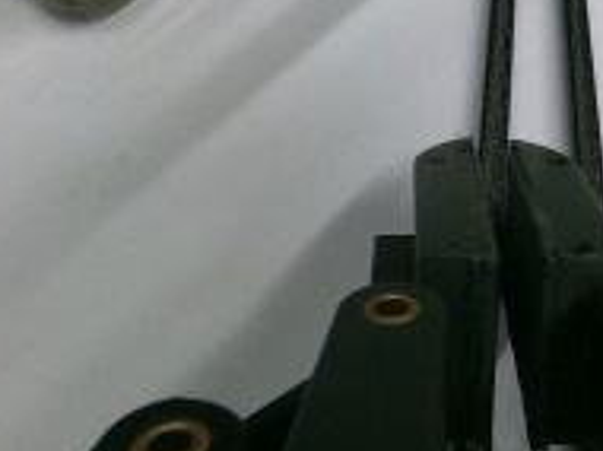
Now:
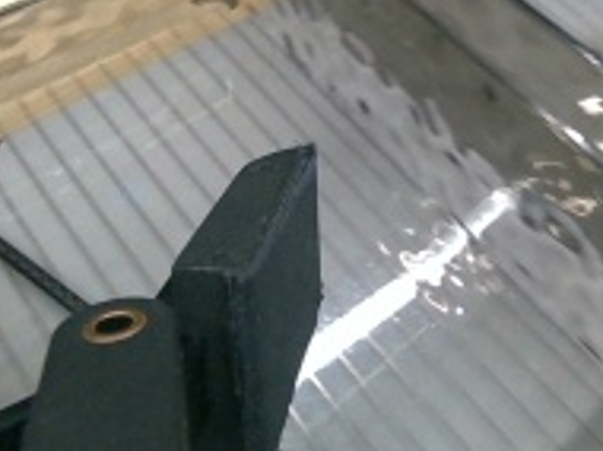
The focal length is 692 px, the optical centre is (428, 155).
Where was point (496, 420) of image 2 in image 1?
out of view
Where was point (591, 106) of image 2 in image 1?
out of view
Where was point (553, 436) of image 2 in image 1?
out of view
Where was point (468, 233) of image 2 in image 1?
out of view
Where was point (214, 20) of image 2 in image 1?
out of view
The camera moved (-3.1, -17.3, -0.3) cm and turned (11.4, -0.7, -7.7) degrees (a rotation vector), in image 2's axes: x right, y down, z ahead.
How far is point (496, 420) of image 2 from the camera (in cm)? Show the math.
Same point in image 1: out of view, so can't triangulate
Estimated depth: about 20.1 cm
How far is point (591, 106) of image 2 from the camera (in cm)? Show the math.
Same point in image 1: out of view, so can't triangulate
Estimated depth: about 19.4 cm
